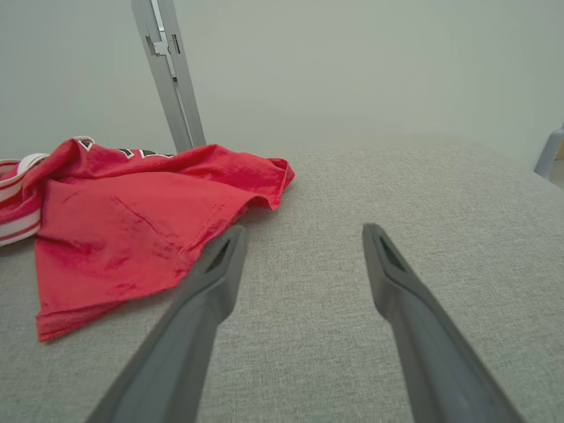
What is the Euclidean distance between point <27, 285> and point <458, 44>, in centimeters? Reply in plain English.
82.4 cm or so.
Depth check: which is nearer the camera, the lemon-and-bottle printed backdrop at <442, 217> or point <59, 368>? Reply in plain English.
I'd need a view that shows the lemon-and-bottle printed backdrop, and this one doesn't.
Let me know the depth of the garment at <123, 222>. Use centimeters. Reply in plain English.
Around 22.6 cm.
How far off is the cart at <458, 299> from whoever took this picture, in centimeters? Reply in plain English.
I don't see any cart in this image.
